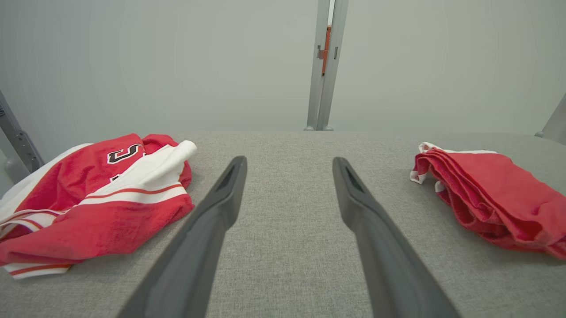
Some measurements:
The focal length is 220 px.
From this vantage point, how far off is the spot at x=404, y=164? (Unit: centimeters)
33.7 centimeters
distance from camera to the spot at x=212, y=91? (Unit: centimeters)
67.8 centimeters
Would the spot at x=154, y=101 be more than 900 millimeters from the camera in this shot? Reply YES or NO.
NO
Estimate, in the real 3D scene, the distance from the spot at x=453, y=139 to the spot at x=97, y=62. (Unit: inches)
36.9 inches
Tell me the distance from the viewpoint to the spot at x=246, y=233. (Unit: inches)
8.7 inches
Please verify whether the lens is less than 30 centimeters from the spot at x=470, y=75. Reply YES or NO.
NO
